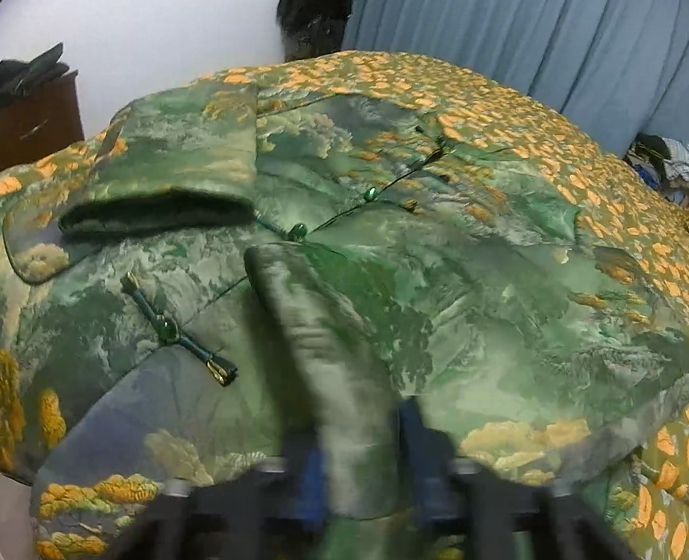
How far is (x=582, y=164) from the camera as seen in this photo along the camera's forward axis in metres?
0.677

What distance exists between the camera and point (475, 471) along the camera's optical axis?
0.222 ft

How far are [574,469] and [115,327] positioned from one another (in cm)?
21.3

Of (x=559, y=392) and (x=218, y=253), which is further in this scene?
(x=218, y=253)

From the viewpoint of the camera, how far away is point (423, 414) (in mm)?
99

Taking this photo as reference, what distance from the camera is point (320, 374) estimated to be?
102mm

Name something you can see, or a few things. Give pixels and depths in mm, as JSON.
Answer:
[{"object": "folded-in sleeve", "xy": [357, 375], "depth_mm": 104}]

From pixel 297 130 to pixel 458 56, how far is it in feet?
7.226

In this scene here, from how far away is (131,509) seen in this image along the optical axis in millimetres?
75

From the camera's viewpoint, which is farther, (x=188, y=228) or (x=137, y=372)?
(x=188, y=228)

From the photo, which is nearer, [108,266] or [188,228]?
[108,266]

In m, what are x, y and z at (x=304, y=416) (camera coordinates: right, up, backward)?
(-0.016, -0.053, -0.118)

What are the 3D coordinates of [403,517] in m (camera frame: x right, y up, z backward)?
(0.018, -0.076, -0.082)

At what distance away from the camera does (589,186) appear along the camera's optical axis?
0.563 m

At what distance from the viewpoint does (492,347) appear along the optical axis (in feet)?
0.435

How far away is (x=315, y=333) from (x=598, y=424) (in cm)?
12.8

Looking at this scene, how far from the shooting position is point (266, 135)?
321 mm

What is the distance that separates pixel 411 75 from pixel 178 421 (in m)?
1.074
